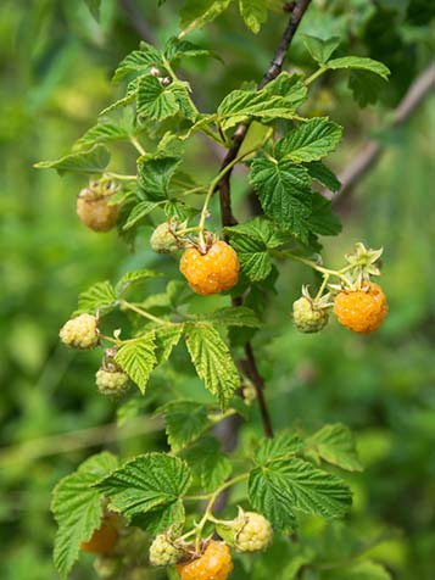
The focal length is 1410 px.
camera to the unripe green berry at (252,533) distance pls
Measure in centimetres. ~44.0 cm.
What's the camera depth reading for the green serrated leaf at (78,508)? Measure in centimetres. ~48.5 cm.
Is the yellow raspberry at (211,268) nearer to the camera than the point at (385,9), or the other way round? The yellow raspberry at (211,268).
